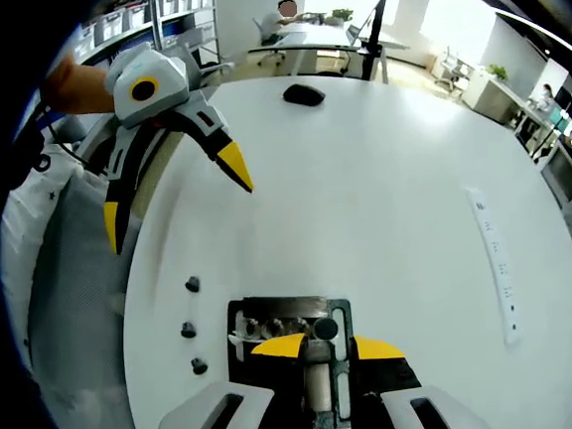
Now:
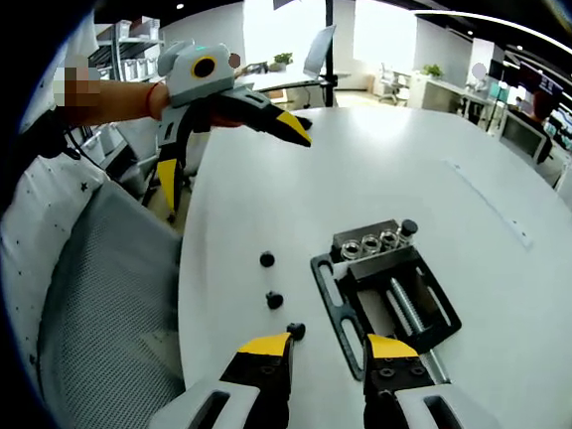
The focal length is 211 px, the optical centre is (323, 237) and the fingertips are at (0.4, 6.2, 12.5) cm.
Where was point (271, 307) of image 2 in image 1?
[185, 336]
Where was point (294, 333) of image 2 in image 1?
[195, 369]
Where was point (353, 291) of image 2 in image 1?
[248, 360]
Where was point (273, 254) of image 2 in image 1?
[200, 283]
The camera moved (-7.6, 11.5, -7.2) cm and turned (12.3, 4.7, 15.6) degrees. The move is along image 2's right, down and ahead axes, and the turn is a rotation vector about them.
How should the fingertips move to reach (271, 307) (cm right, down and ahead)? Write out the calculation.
In image 1: (185, 336)
Lens distortion: too large to triangulate
Depth ≈ 21.1 cm
Right of the camera ≈ -5.4 cm
Down from the camera ≈ 7.4 cm
Offset = (right, down, depth) - fingertips = (-5.4, 7.4, 21.1) - (0.4, 6.2, 12.5) = (-5.8, 1.2, 8.6) cm
Between the fingers? no
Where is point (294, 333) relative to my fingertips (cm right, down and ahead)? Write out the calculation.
In image 1: (195, 369)
Lens distortion: too large to triangulate
Depth ≈ 19.1 cm
Right of the camera ≈ -2.8 cm
Down from the camera ≈ 9.4 cm
Offset = (right, down, depth) - fingertips = (-2.8, 9.4, 19.1) - (0.4, 6.2, 12.5) = (-3.2, 3.2, 6.6) cm
Between the fingers? no
